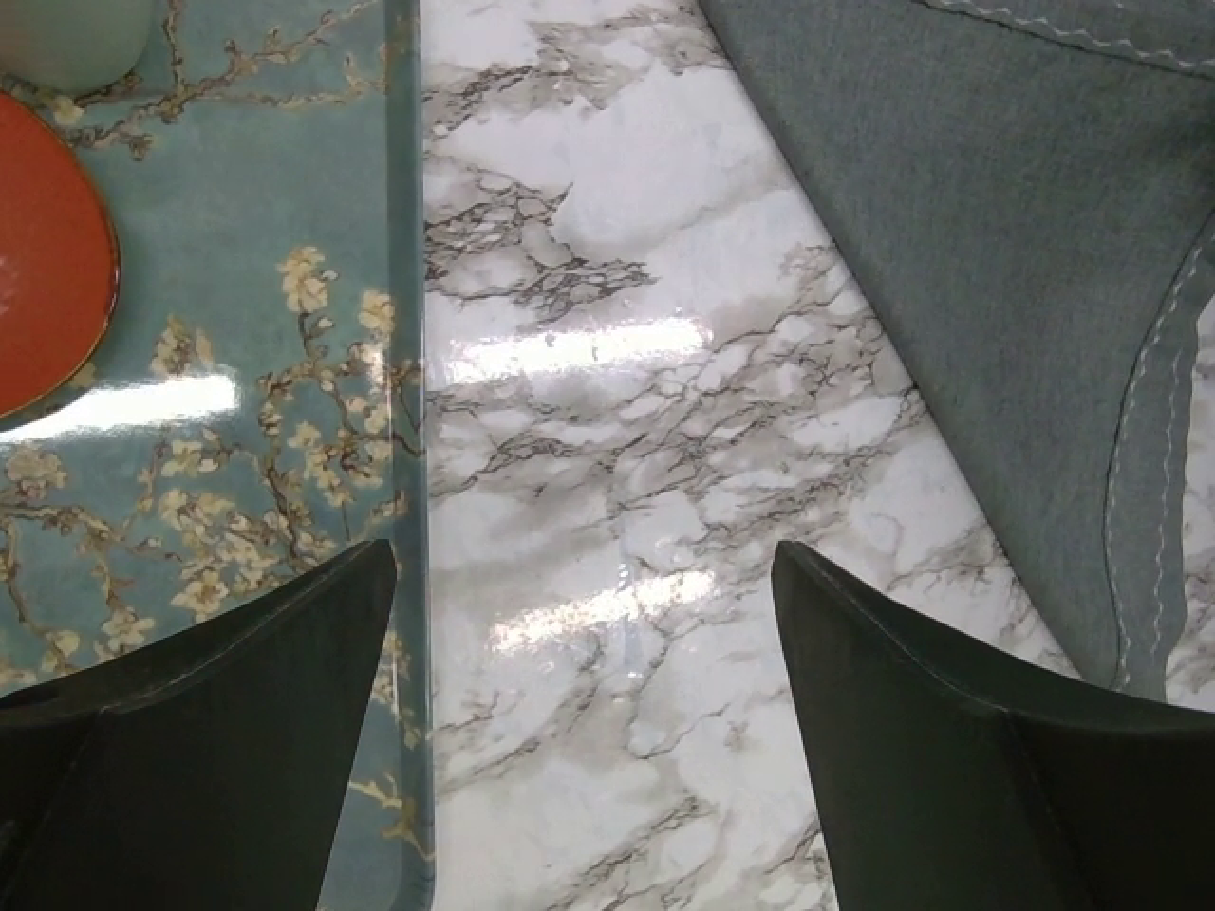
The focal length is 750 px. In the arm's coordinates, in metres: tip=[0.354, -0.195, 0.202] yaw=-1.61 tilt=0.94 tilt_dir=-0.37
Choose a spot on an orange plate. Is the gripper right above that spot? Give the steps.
Orange plate: pixel (38, 266)
Where the gripper would land: (427, 508)
Gap right in the picture ≈ -0.129 m
Gap up in the picture ≈ 0.084 m
Picture right, in the arm's axes = (cos(yaw), sin(yaw)) = (cos(-1.61), sin(-1.61)) = (-0.039, -0.999)
Picture up, in the arm's axes = (-sin(yaw), cos(yaw)) = (0.999, -0.039)
Move = gap right × picture right + gap up × picture up = -0.129 × (-0.039, -0.999) + 0.084 × (0.999, -0.039) = (0.089, 0.126) m
New position = tip + move = (0.354, -0.195) + (0.089, 0.126) = (0.443, -0.069) m
Length of the move = √(0.089² + 0.126²) = 0.154 m
Lined up (within 0.02 m)? 0.154 ≥ 0.02, so no
